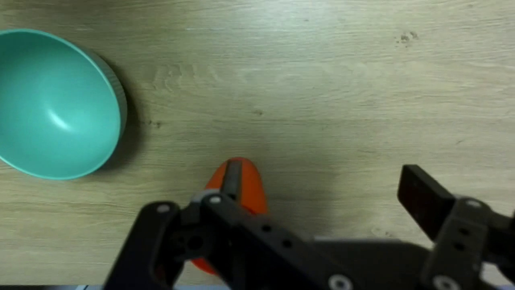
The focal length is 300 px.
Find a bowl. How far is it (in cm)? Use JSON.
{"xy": [60, 88], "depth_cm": 34.0}
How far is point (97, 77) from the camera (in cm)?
33.4
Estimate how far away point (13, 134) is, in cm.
32.6
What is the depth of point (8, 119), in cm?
32.3
